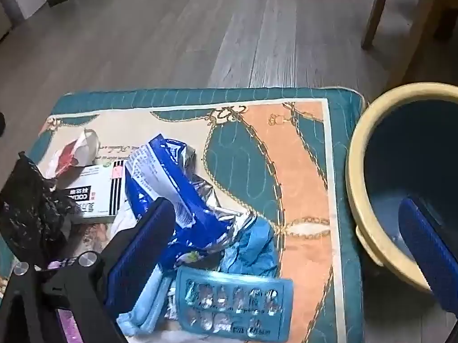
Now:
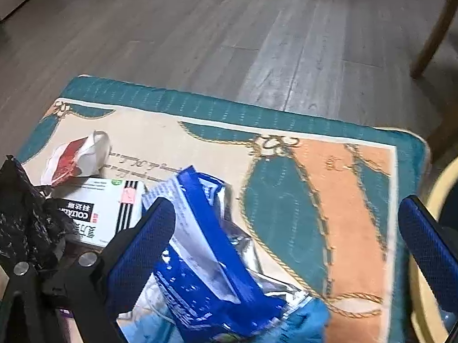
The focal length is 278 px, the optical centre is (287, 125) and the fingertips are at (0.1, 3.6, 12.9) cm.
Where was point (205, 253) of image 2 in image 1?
[172, 192]
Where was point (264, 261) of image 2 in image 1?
[223, 200]
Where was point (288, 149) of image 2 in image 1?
[237, 116]
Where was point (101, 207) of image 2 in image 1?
[97, 186]
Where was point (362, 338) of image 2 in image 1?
[317, 256]
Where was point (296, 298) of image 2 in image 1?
[243, 219]
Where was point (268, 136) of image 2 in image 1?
[221, 109]
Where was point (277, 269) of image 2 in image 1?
[235, 205]
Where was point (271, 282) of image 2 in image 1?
[225, 212]
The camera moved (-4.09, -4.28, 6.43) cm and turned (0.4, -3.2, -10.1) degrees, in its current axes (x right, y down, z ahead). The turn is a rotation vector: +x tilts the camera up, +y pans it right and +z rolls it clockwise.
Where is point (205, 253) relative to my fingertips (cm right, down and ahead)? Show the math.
Same point in image 1: (172, 192)
Lens distortion: too large to triangulate
Estimated depth ~ 16.5 cm
Right of the camera ~ -5.5 cm
Down from the camera ~ 8.5 cm
Offset = (right, down, depth) - fingertips = (-5.5, 8.5, 16.5) - (0.1, 3.6, 12.9) = (-5.6, 4.9, 3.6) cm
Between the fingers? no
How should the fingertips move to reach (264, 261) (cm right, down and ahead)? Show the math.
Same point in image 1: (223, 200)
Lens distortion: too large to triangulate
Estimated depth ~ 21.3 cm
Right of the camera ~ -1.9 cm
Down from the camera ~ 11.5 cm
Offset = (right, down, depth) - fingertips = (-1.9, 11.5, 21.3) - (0.1, 3.6, 12.9) = (-2.0, 7.9, 8.4) cm
Between the fingers? no
